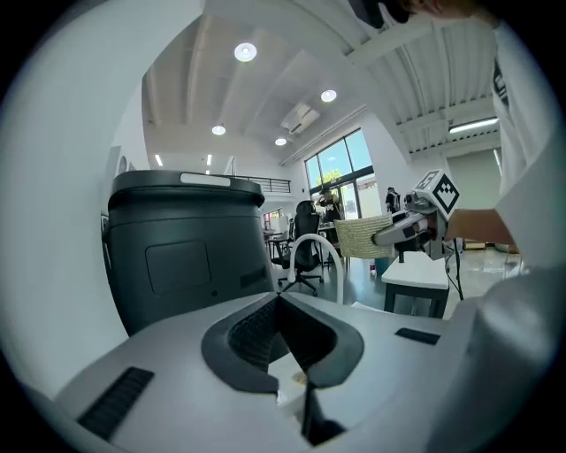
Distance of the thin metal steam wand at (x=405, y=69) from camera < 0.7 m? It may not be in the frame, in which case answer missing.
missing
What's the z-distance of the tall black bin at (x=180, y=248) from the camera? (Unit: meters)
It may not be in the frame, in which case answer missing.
0.28 m
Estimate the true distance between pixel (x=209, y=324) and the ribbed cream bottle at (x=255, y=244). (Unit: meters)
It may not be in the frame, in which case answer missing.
missing
